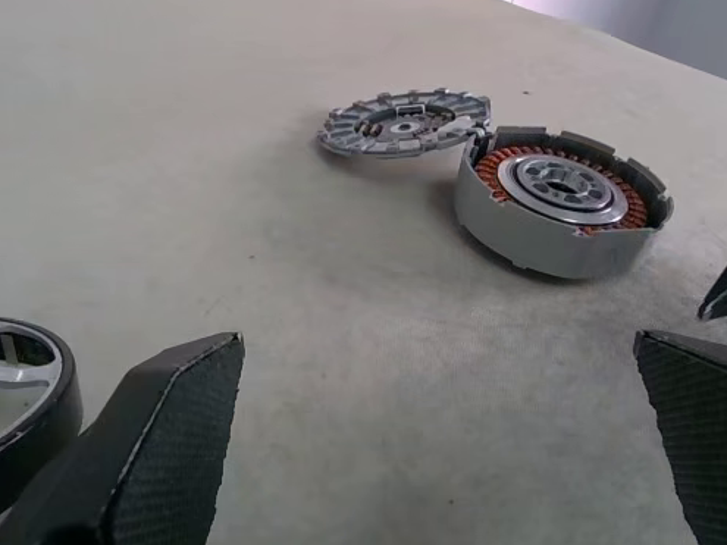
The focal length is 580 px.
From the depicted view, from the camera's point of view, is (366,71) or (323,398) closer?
(323,398)

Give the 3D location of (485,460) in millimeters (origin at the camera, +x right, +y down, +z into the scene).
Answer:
(32, 49, 149)

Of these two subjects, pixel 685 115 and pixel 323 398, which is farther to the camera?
pixel 685 115

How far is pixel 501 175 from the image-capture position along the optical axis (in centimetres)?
24.0

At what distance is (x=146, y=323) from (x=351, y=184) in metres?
0.115

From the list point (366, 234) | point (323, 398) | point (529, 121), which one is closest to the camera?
point (323, 398)

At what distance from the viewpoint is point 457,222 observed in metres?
0.242

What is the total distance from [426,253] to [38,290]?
0.433ft

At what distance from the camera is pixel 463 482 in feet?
0.468

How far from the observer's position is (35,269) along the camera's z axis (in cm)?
18.8

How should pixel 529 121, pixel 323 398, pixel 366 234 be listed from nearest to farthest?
1. pixel 323 398
2. pixel 366 234
3. pixel 529 121

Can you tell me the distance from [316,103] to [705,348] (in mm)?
268

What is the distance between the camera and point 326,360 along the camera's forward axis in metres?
0.170

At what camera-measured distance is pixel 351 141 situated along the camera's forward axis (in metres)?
0.266

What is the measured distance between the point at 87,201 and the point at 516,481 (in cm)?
18.1

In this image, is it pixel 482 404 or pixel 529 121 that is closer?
pixel 482 404

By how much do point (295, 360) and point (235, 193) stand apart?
9.7cm

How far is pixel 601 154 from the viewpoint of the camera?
0.855 feet

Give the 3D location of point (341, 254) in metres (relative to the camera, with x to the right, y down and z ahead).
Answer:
(-0.008, -0.006, 0.214)

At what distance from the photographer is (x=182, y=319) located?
0.178 meters

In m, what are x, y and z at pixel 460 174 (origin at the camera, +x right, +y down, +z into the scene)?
(0.040, -0.040, 0.241)

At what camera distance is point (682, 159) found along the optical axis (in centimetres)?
32.7
